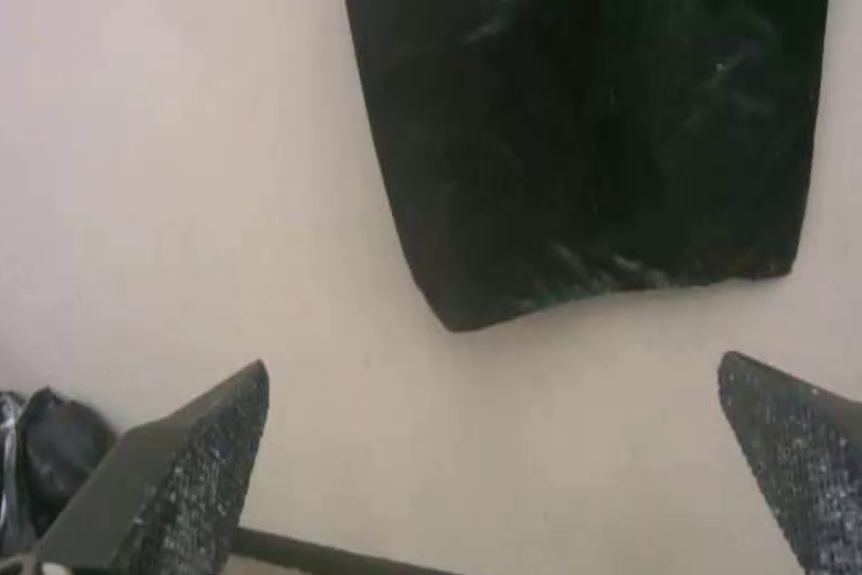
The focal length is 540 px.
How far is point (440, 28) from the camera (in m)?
0.359
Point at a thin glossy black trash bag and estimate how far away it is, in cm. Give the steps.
Position in the image: (594, 128)
Edges: (376, 147), (812, 147)
Size in the image = 812 - 376 = 436 px
Actual size ~ 30.3 cm
Depth = focal length * actual size / size in the image = 540 * 30.3 / 436 = 37.5 cm
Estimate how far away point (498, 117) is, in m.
0.380
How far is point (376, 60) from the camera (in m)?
0.379
